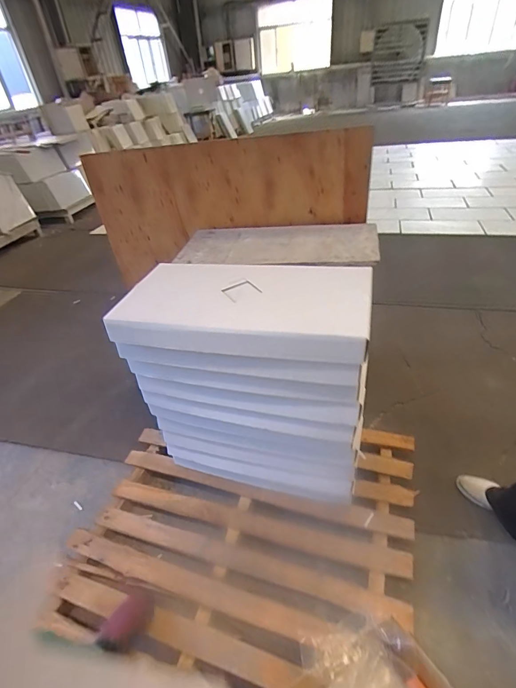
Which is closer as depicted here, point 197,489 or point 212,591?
point 212,591

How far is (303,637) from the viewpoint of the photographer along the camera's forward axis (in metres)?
0.85

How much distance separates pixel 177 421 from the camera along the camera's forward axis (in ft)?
3.67

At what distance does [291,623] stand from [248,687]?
0.513 feet

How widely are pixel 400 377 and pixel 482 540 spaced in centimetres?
67.5

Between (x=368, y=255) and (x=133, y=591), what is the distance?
3.888 ft

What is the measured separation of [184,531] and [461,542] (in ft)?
2.77

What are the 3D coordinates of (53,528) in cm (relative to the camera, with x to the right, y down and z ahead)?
(-74.6, 67.1, 129.2)

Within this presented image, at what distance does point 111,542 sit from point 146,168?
1234 millimetres

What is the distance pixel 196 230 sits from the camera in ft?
4.54

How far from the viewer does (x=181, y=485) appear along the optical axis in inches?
51.16

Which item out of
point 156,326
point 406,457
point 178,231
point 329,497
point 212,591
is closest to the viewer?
point 156,326

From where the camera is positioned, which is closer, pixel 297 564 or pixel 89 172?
pixel 297 564

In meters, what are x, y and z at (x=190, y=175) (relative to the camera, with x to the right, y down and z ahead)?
(-0.227, -0.565, 1.190)

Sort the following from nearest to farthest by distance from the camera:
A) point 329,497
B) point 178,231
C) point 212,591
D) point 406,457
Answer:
1. point 212,591
2. point 329,497
3. point 406,457
4. point 178,231

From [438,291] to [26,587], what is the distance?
208.9 centimetres

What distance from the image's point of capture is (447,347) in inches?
65.25

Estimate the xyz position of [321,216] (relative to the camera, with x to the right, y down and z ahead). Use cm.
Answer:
(22.5, -45.3, 126.0)

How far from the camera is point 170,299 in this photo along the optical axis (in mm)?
970

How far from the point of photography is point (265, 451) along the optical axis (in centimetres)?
106.8

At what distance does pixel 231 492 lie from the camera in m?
1.24

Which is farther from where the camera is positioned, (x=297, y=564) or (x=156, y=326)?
(x=297, y=564)

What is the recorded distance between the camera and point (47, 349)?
7.065 ft
